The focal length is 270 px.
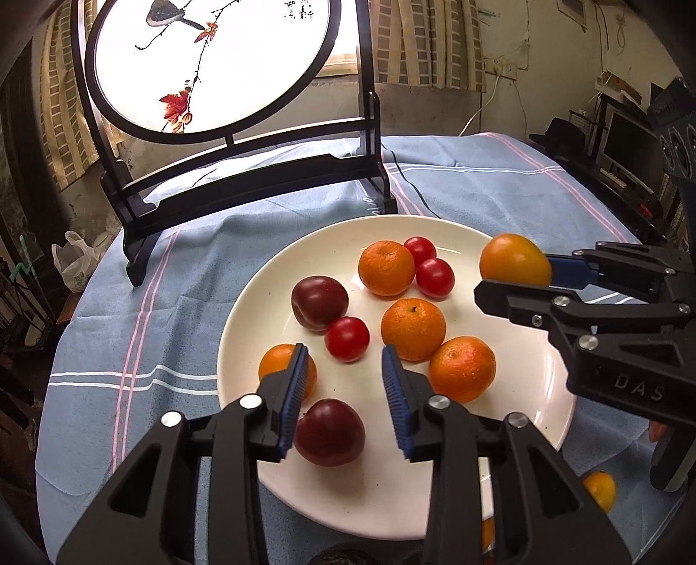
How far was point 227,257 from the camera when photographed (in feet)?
0.91

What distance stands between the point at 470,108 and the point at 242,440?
120.9 centimetres

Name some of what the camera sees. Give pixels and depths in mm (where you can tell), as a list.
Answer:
- black-framed round bird screen [243, 174]: 296 mm
- small orange [600, 490]
- black cable [411, 184]
- white plate [528, 380]: 150 mm

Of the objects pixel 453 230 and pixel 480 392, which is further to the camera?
pixel 453 230

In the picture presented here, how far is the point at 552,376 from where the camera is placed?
0.446ft

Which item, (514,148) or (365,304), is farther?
(514,148)

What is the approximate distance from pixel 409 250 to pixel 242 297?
0.14 meters

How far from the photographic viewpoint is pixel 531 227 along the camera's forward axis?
0.28m

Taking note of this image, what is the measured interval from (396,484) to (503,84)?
1.32m

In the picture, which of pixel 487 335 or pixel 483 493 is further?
pixel 487 335

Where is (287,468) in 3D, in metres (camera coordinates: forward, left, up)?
(0.122, 0.032, -0.102)

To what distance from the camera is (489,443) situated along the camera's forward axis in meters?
0.06

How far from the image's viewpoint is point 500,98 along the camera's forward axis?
0.78m

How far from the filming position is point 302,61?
8.53 inches

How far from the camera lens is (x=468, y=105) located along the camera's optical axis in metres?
0.82

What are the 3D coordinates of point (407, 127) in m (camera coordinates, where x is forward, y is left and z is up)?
(0.901, -0.249, 0.627)

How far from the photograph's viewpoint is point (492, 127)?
869mm

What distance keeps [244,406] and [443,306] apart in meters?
0.18
